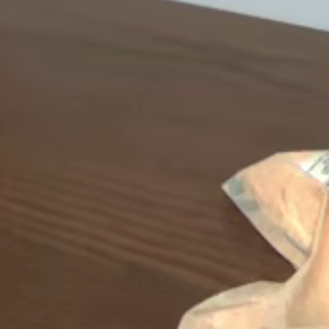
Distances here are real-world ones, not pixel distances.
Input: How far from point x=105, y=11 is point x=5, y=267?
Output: That's roughly 33.6 cm.
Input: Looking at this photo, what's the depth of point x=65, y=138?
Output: Around 47.1 cm.
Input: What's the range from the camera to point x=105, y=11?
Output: Depth: 64.7 cm.
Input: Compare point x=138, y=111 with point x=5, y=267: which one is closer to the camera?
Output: It's point x=5, y=267.
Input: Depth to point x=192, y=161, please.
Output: Depth: 44.2 cm.
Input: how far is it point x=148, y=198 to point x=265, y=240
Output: Straight line: 7.7 cm.
